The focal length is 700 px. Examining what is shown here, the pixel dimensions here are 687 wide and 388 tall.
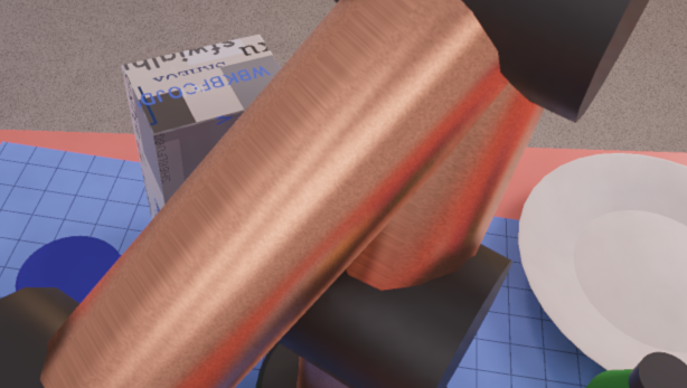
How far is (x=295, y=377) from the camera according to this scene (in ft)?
1.494

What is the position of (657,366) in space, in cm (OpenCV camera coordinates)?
(16.0, 8.8, 35.6)

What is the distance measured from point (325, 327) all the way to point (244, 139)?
0.345 ft

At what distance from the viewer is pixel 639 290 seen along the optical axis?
0.563m

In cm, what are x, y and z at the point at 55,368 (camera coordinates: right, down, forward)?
(-11.4, 6.9, 28.0)

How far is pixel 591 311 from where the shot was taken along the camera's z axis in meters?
0.543

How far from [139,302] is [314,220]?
0.075 meters

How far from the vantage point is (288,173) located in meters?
0.253

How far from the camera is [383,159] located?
252 mm

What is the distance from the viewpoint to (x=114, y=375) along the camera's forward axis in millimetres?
270

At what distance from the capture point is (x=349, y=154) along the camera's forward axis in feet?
0.818

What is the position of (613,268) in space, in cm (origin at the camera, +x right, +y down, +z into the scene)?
(22.2, 6.2, 57.4)

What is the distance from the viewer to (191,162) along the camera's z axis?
0.442 meters

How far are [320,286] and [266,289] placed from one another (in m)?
0.025

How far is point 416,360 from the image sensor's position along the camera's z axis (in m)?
0.307
